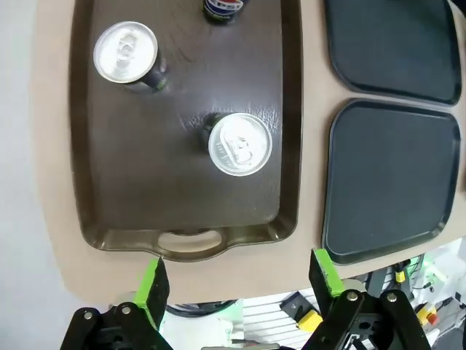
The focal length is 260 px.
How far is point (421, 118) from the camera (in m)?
0.37
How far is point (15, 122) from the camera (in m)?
0.28
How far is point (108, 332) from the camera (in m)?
0.09
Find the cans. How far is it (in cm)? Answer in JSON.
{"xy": [240, 144], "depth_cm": 21.3}
